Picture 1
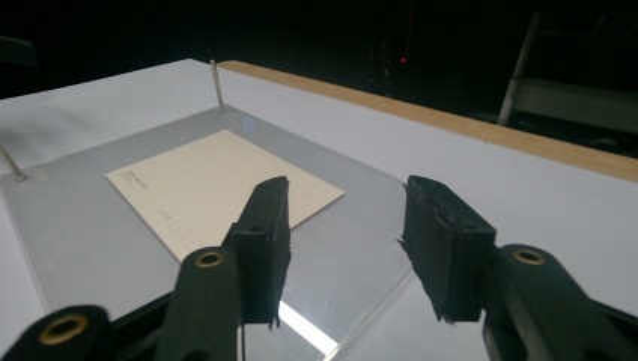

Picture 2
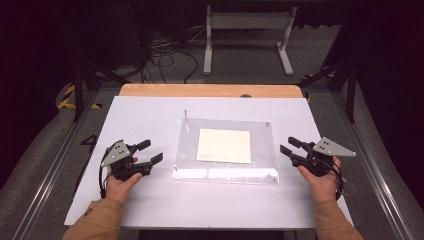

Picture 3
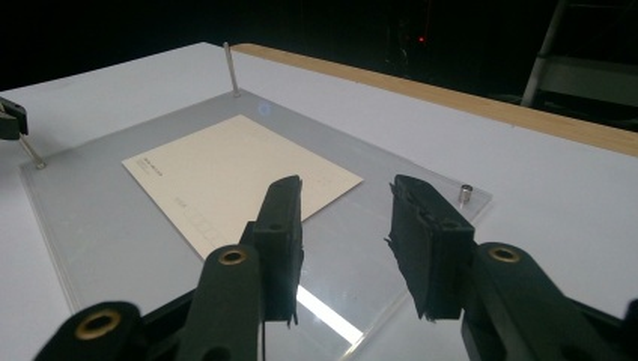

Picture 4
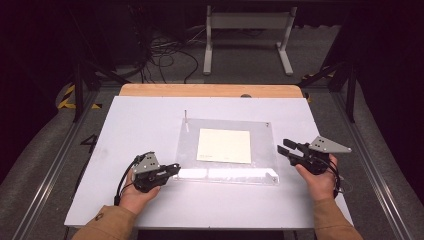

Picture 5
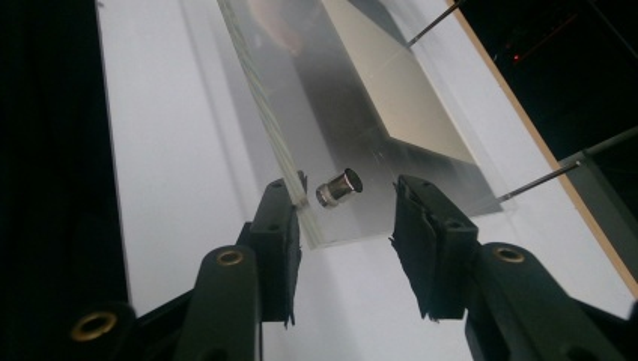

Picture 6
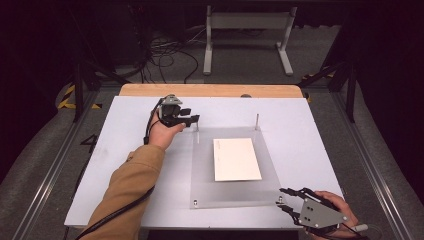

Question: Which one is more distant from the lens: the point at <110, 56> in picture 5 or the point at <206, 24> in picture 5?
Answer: The point at <206, 24> in picture 5

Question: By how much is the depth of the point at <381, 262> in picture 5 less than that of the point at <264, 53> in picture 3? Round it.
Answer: 16in

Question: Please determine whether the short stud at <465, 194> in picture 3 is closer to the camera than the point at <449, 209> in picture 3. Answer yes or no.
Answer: No

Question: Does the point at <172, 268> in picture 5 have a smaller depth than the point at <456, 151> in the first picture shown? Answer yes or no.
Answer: Yes

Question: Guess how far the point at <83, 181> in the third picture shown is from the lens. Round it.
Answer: About 11in

